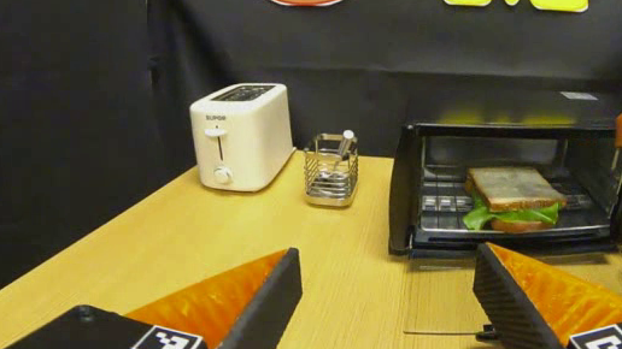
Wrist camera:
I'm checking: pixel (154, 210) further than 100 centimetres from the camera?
nope

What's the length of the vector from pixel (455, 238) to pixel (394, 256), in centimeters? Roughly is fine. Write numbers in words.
eight centimetres

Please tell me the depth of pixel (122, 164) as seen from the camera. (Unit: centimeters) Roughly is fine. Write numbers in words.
ninety-nine centimetres

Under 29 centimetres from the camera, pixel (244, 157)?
nope

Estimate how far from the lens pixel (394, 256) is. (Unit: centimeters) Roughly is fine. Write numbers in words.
forty-eight centimetres

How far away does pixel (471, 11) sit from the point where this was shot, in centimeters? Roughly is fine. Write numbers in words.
seventy centimetres

